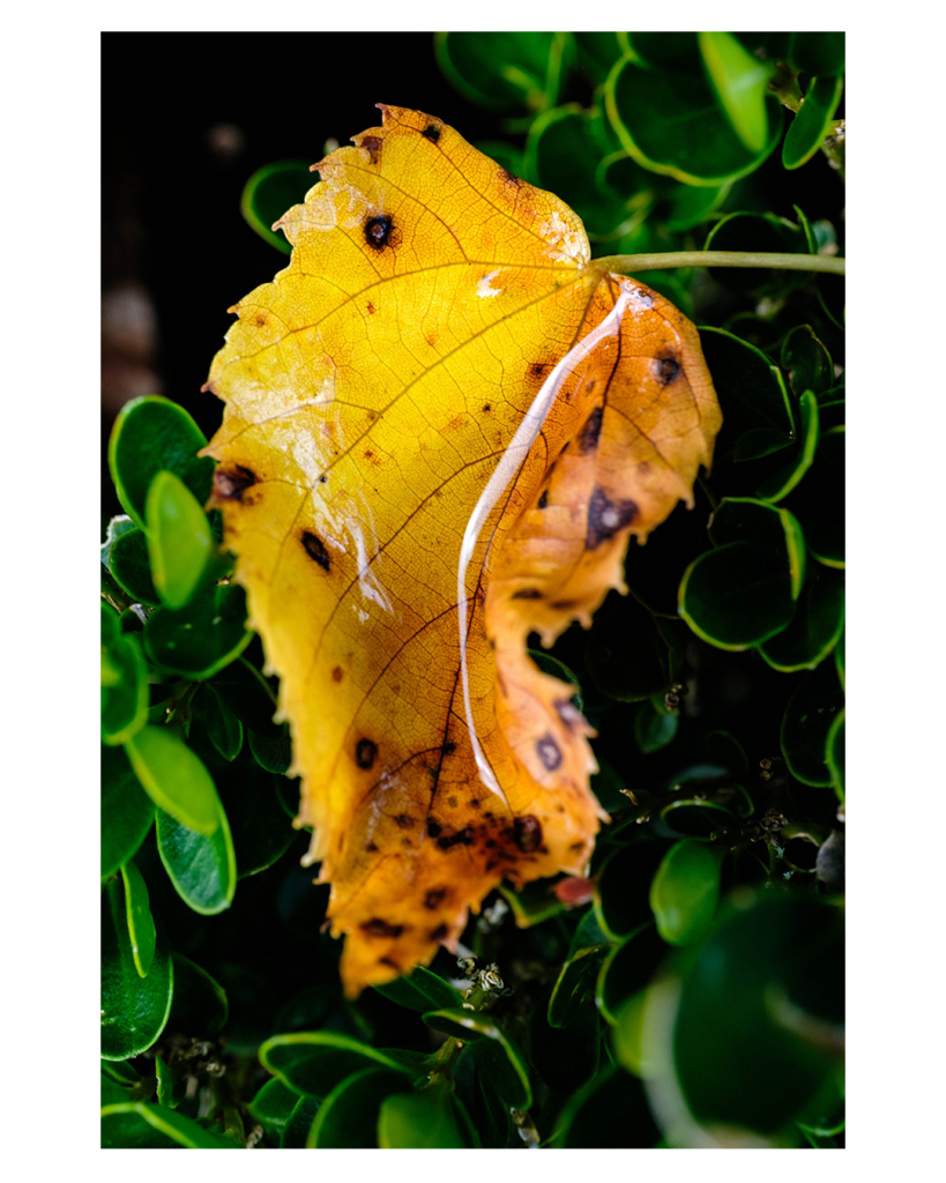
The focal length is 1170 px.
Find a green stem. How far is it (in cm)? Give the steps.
Pixel: (720, 260)
Edges: (593, 260), (843, 260)
Size in the image = 843 − 593 = 250 px
Physical size ≈ 2.4 cm
Depth = focal length × physical size ÷ size in the image = 1170 × 2.4 ÷ 250 = 11.2 cm
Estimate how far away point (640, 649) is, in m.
0.12
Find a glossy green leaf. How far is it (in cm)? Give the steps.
Pixel: (760, 1016)
Edges: (730, 1126), (796, 897)
Size in the image = √((796 − 730)² + (1126 − 897)²) = 238 px
Physical size ≈ 1.8 cm
Depth = focal length × physical size ÷ size in the image = 1170 × 1.8 ÷ 238 = 8.8 cm
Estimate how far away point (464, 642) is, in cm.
11.1
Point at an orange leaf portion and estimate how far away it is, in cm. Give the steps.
Pixel: (441, 518)
Edges: (406, 972), (455, 134)
Size in the image = √((455 − 406)² + (972 − 134)²) = 839 px
Physical size ≈ 7.9 cm
Depth = focal length × physical size ÷ size in the image = 1170 × 7.9 ÷ 839 = 11.0 cm
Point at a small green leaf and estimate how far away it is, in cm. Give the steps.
Pixel: (126, 984)
Edges: (118, 876), (138, 1053)
Size in the image = √((138 − 118)² + (1053 − 876)²) = 178 px
Physical size ≈ 1.7 cm
Depth = focal length × physical size ÷ size in the image = 1170 × 1.7 ÷ 178 = 11.2 cm
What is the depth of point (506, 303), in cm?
11.4
